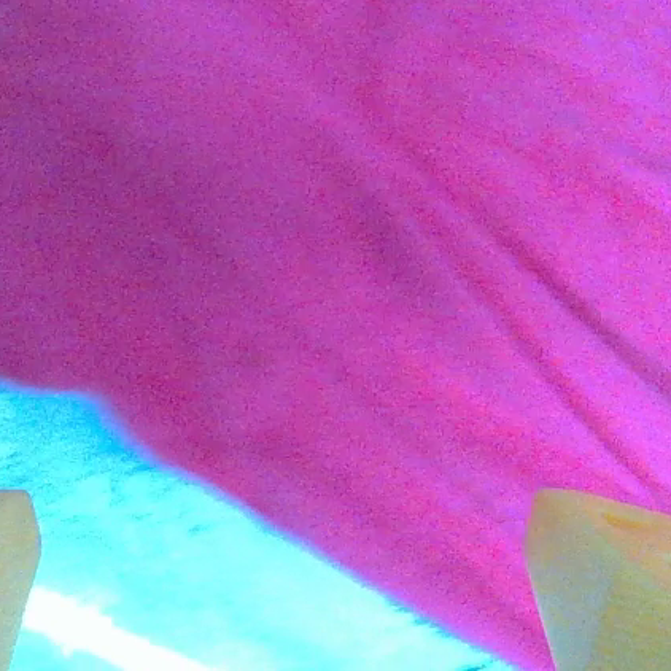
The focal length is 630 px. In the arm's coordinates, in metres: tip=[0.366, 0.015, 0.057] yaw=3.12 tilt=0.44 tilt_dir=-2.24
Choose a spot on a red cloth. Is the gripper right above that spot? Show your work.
Red cloth: pixel (385, 201)
Where the gripper would land: (223, 430)
Gap right in the image ~ 0.037 m
Gap up in the image ~ 0.050 m
Image right, in the arm's axes = (cos(yaw), sin(yaw)) = (cos(3.12), sin(3.12)) = (-1.000, 0.022)
Image up, in the arm's axes = (-sin(yaw), cos(yaw)) = (-0.022, -1.000)
Move = gap right * image right + gap up * image up = 0.037 * (-1.000, 0.022) + 0.050 * (-0.022, -1.000) = (-0.038, -0.049) m
Goal = tip + move = (0.366, 0.015) + (-0.038, -0.049) = (0.328, -0.034) m
Length of the move = sqrt((-0.038)**2 + (-0.049)**2) = 0.062 m
Lined up (within 0.02 m)? 0.062 >= 0.02, so no
